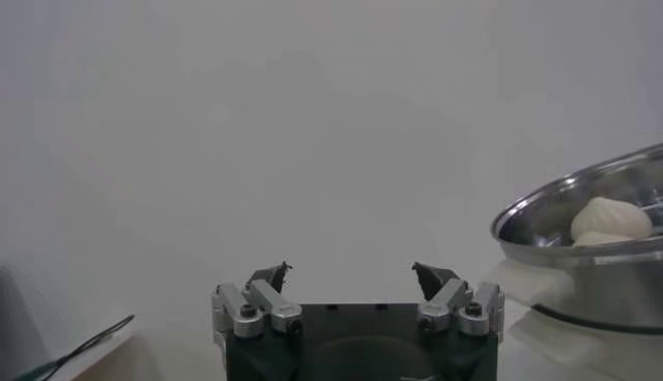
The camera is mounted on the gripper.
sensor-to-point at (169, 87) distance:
26.4 inches
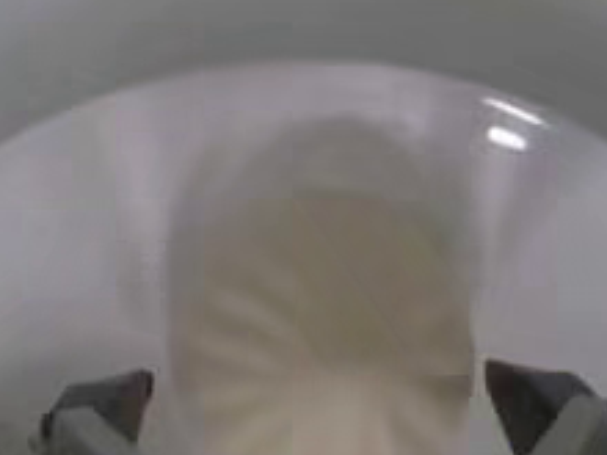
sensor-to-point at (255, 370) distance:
9.4 inches
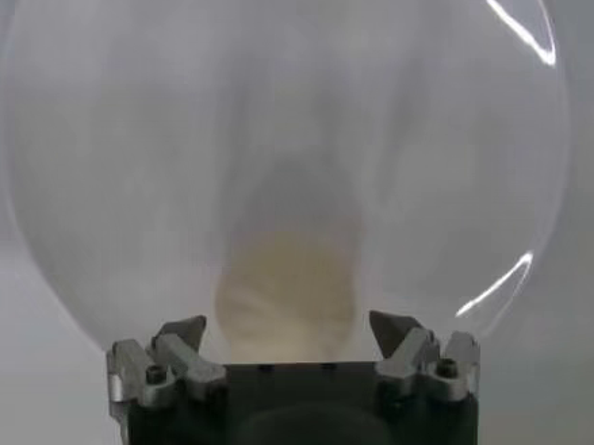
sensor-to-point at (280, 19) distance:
10.1 inches
